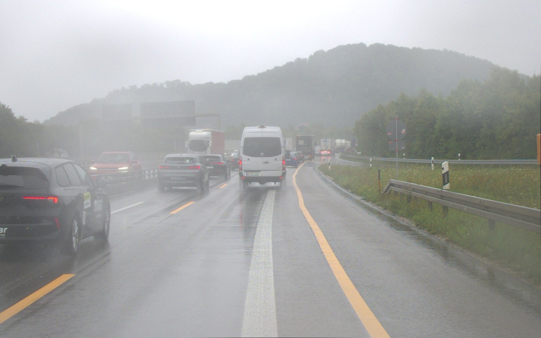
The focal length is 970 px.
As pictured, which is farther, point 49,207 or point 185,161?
point 185,161

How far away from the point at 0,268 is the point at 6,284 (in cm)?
25

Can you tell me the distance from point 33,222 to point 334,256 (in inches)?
173

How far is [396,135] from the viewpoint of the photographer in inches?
1368

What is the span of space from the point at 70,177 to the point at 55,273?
132cm

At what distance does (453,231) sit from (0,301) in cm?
869

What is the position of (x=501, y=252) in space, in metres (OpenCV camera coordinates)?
(3.49, 1.29, 14.46)

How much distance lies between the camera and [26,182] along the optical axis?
12.8 metres

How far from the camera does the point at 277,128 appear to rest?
39417 millimetres

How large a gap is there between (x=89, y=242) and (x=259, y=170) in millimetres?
26335

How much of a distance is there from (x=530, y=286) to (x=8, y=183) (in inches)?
268

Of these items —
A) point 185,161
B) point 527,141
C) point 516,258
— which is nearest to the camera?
point 516,258

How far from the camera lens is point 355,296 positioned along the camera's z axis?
10.3 meters

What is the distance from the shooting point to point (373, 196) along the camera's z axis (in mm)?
31710

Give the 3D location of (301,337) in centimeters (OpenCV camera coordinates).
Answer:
(27, 141, 797)

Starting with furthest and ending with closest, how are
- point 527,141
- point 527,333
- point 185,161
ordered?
point 527,141 → point 185,161 → point 527,333

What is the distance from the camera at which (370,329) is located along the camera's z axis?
8462mm

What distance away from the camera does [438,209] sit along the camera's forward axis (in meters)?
19.9

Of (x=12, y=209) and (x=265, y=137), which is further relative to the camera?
(x=265, y=137)

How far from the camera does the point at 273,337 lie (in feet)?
26.1

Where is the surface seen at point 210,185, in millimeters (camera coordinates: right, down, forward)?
(-2296, 786, 37886)

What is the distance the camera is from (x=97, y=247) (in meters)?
13.0

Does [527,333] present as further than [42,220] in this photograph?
No
